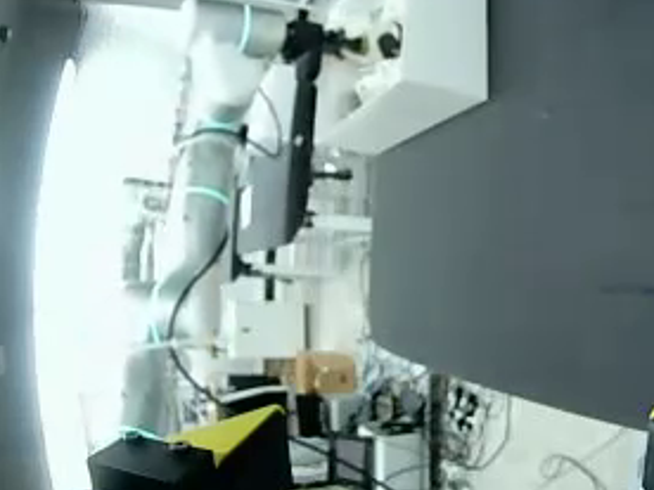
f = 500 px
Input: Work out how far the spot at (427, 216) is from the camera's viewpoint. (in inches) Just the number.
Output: 32.1
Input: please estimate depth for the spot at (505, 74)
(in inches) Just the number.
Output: 24.8
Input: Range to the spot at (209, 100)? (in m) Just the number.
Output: 0.860
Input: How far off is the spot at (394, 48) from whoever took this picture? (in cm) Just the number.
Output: 86.9
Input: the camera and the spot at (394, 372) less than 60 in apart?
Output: Nope
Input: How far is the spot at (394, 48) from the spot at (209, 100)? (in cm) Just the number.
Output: 34.7
